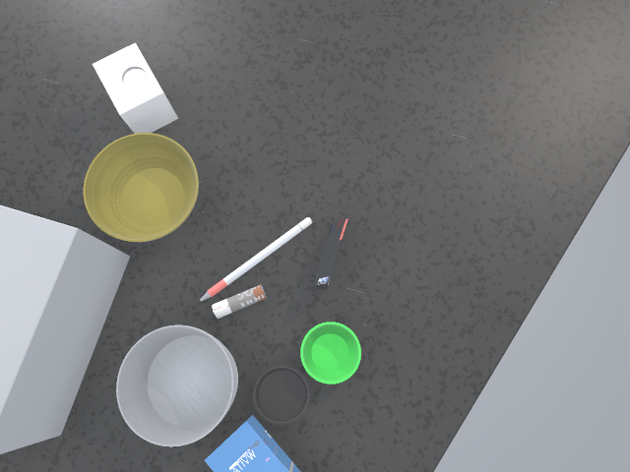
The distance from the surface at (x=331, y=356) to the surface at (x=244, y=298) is 10 cm.
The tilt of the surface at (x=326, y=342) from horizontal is 0 deg.
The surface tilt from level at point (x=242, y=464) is 0 deg.
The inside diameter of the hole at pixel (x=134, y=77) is 2 cm.
